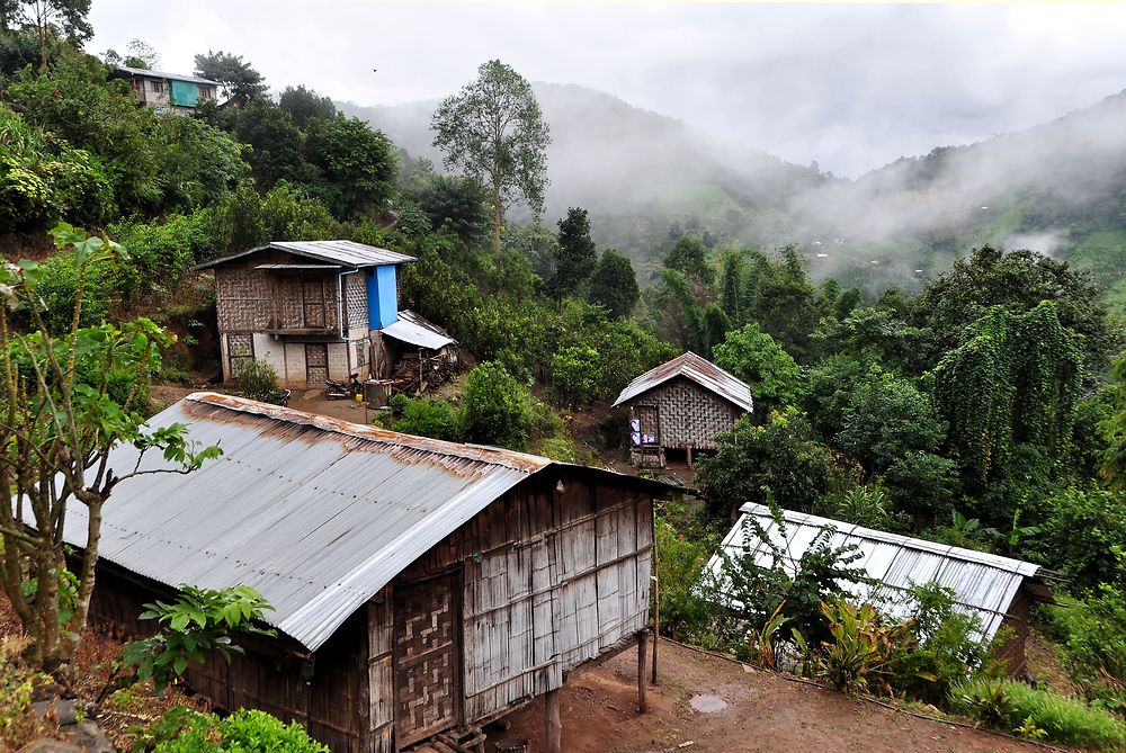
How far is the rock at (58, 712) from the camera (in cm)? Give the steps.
Opposite edges: (32, 710), (79, 706)
True size ≈ 29.3 cm
Size in pixels = √((79 − 32)² + (710 − 706)²) = 47 px
Focal length ≈ 800 px
Distance = focal length × true size / size in pixels = 800 × 29.3 / 47 = 498.7 cm
